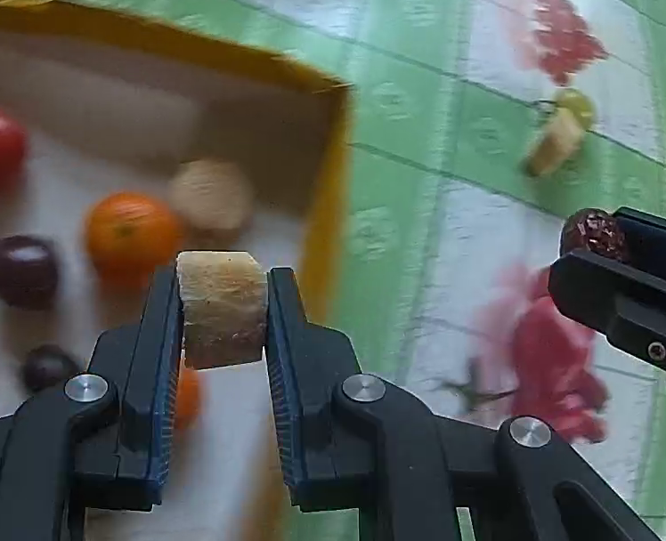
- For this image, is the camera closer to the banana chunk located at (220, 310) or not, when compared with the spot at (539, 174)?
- yep
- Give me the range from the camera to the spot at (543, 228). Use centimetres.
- 25.4 centimetres
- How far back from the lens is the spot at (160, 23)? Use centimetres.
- 18.0 centimetres
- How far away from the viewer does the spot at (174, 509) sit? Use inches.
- 7.1 inches
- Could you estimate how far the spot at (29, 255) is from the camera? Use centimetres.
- 16.9 centimetres
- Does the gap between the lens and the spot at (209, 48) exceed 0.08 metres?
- yep
